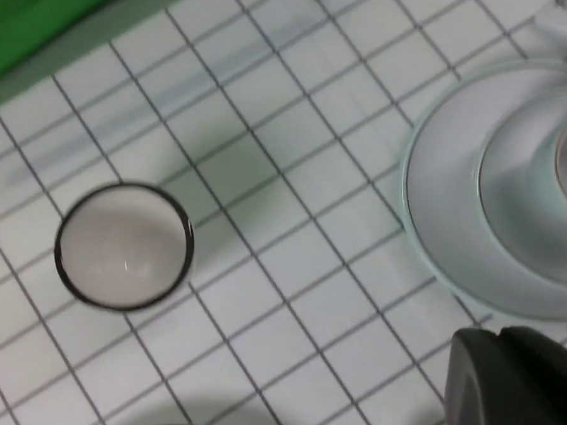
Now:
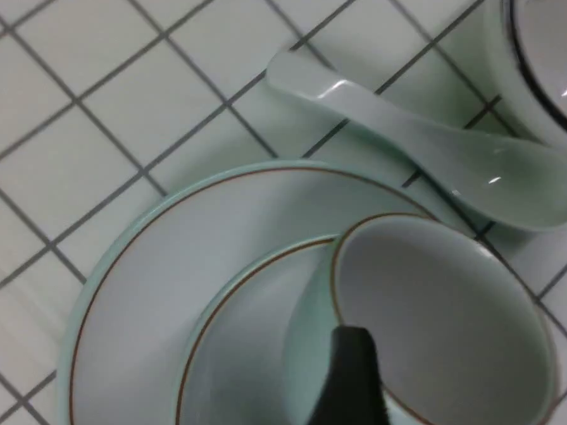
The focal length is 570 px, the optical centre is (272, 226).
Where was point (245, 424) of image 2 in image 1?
[508, 205]
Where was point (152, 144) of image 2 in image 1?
[459, 53]
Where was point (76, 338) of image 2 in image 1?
[415, 143]
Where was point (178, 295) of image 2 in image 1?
[471, 133]
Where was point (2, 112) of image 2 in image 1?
[377, 30]
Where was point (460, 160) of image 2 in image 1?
out of view
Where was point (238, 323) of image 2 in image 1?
[512, 142]
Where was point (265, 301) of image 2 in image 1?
[530, 133]
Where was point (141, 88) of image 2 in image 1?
[455, 22]
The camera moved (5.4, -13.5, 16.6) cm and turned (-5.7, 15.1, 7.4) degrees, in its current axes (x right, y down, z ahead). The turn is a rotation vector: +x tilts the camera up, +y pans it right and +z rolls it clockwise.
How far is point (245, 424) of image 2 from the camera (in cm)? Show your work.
In image 1: (508, 205)
Lens distortion: small
Corrected for the turn = (508, 205) rotated by (5.7, -15.1, -7.4) degrees = (340, 132)
Shift in y = 132 - 424 = -292 px
Pixels from centre = 132 - 226 = -94 px
Depth = (focal length * move down - pixels from centre * move ahead) / shift = (570 * (-13.5) - (-94) * 16.6) / (-292) = (-7695 - (-1560.4)) / (-292) = -6134.6 / (-292) = 21.0 cm
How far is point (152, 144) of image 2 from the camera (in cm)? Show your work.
In image 1: (459, 53)
Lens distortion: small
Corrected for the turn = (459, 53) rotated by (5.7, -15.1, -7.4) degrees = (280, -15)
Shift in y = -15 - 144 = -159 px
Pixels from centre = -15 - 226 = -241 px
Depth = (focal length * move down - pixels from centre * move ahead) / shift = (570 * (-13.5) - (-241) * 16.6) / (-159) = (-7695 - (-4000.6)) / (-159) = -3694.4 / (-159) = 23.2 cm
